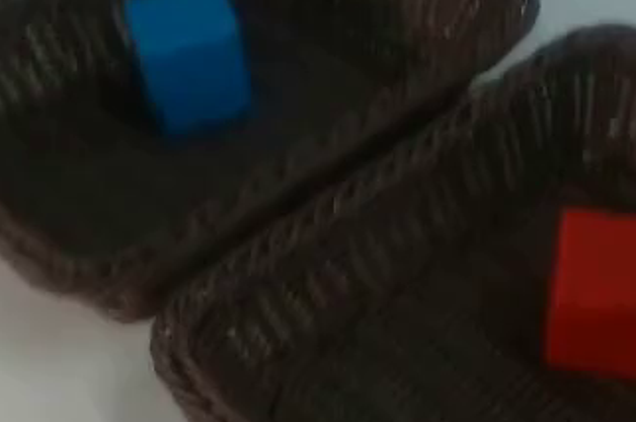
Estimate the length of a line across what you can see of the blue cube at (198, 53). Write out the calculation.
Real size ≈ 5.0 cm
Endpoints: (141, 69), (242, 42)
Apparent size = √((242 - 141)² + (69 - 42)²) = 105 px
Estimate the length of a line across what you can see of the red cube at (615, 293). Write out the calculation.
Real size ≈ 6.8 cm
Endpoints: (605, 373), (625, 215)
Apparent size = √((625 - 605)² + (373 - 215)²) = 159 px
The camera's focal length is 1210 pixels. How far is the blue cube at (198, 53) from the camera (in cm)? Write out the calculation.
Distance = focal length × real size / apparent size = 1210 × 5.0 / 105 = 57.6 cm
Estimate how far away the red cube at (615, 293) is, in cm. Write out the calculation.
Distance = focal length × real size / apparent size = 1210 × 6.8 / 159 = 51.7 cm
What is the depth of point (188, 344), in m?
0.471
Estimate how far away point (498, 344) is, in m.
0.530
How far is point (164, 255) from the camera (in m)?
0.492
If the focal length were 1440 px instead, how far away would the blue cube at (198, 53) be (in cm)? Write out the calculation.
Distance = focal length × real size / apparent size = 1440 × 5.0 / 105 = 68.6 cm
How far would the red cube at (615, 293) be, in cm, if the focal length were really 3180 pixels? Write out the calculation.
Distance = focal length × real size / apparent size = 3180 × 6.8 / 159 = 136.0 cm
